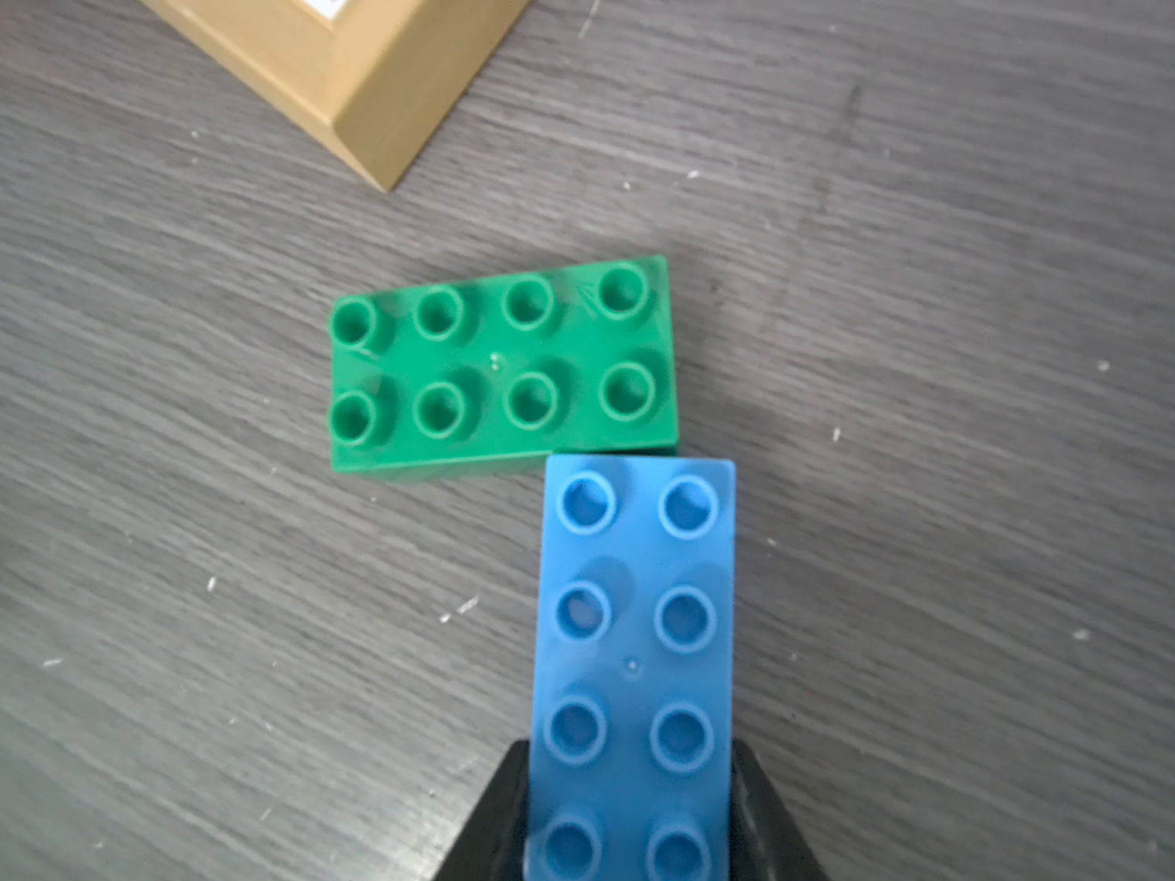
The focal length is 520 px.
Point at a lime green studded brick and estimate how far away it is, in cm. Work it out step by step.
Pixel: (494, 372)
Opposite edges: (332, 393), (673, 352)
Span in the image = sqrt((673 - 332)^2 + (393 - 352)^2) = 343 px
True span: about 6.2 cm
Depth = focal length * true span / span in the image = 520 * 6.2 / 343 = 9.4 cm
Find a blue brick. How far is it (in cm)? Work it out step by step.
Pixel: (633, 665)
Opposite edges: (535, 673), (731, 682)
Span in the image = sqrt((731 - 535)^2 + (682 - 673)^2) = 196 px
True span: about 3.0 cm
Depth = focal length * true span / span in the image = 520 * 3.0 / 196 = 8.0 cm
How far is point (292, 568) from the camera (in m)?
0.116
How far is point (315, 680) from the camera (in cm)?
11.2
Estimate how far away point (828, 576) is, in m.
0.100
